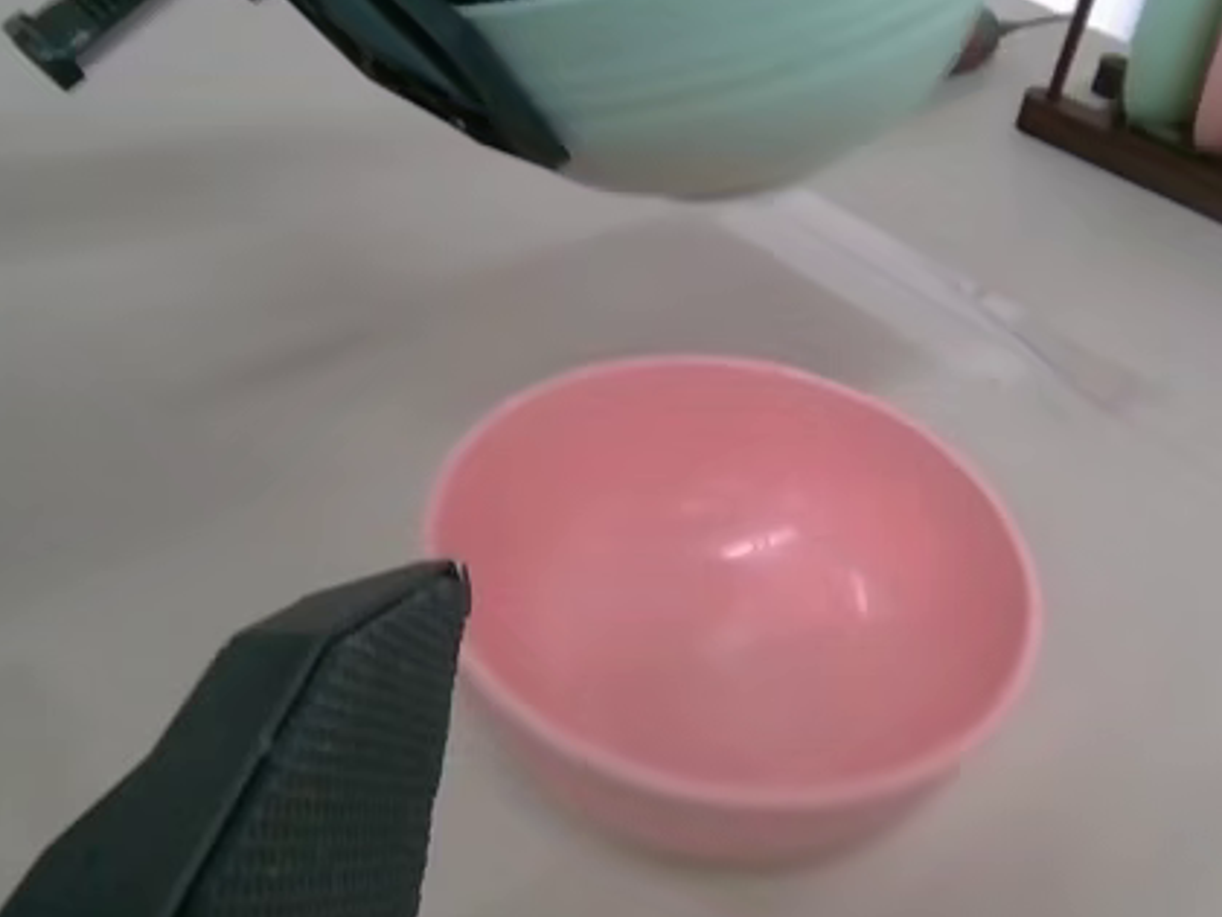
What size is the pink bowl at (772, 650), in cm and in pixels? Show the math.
True size ~ 12.1 cm
Edges: (586, 370), (886, 821)
Size in the image = sqrt((886 - 586)**2 + (821 - 370)**2) = 542 px
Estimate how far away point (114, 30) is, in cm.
26.4
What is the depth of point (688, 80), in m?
0.248
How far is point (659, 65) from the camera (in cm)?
24.4
